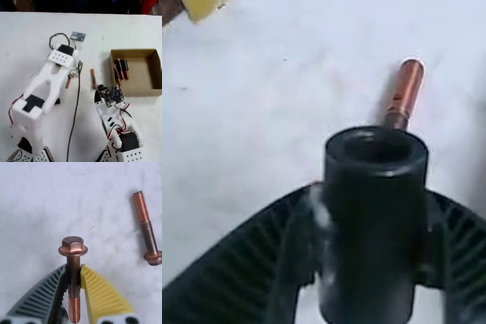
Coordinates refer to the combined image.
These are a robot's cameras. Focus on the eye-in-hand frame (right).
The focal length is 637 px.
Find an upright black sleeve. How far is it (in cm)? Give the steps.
Position in the image: (373, 193)
Endpoints: (318, 230), (426, 233)
Span in pixels = sqrt((426 - 318)^2 + (233 - 230)^2) = 108 px
True span: about 2.0 cm
Distance = focal length * true span / span in pixels = 637 * 2.0 / 108 = 11.8 cm
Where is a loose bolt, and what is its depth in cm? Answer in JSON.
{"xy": [406, 91], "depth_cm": 24.1}
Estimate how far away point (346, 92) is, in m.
0.246
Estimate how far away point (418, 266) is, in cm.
12.2
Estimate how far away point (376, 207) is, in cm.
11.1
